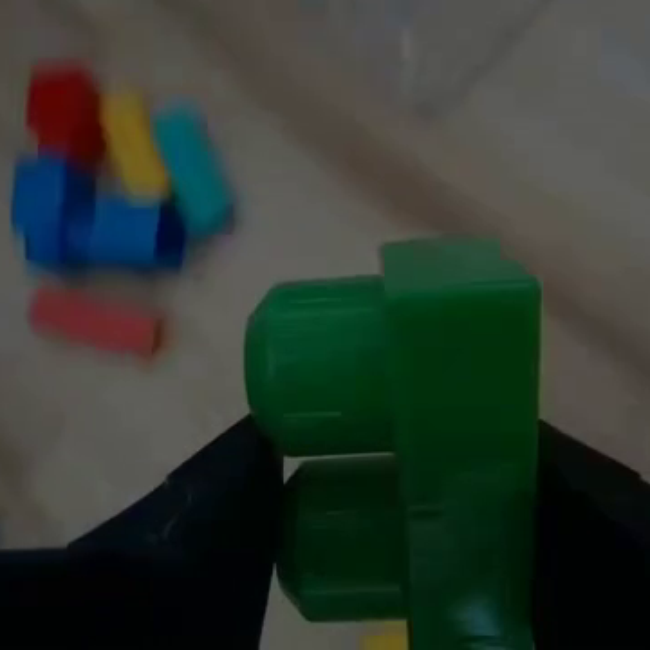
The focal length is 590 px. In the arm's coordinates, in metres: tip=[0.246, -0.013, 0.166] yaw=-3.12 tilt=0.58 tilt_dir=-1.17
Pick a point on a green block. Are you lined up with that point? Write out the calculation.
Green block: pixel (445, 434)
Going straight down, the gripper lands at: (388, 427)
Offset right in the picture ~ 0.012 m
Offset up in the picture ~ 0.000 m
Picture right, in the arm's axes = (cos(yaw), sin(yaw)) = (cos(-3.12), sin(-3.12)) = (-1.000, -0.022)
Picture up, in the arm's axes = (-sin(yaw), cos(yaw)) = (0.022, -1.000)
Move = offset right * picture right + offset up * picture up = 0.012 * (-1.000, -0.022) + 0.000 * (0.022, -1.000) = (-0.012, 0.000) m
New position = tip + move = (0.246, -0.013) + (-0.012, 0.000) = (0.234, -0.013) m
Length of the move = sqrt((-0.012)**2 + 0.000**2) = 0.012 m
Lined up (within 0.02 m)? 0.012 < 0.02, so yes
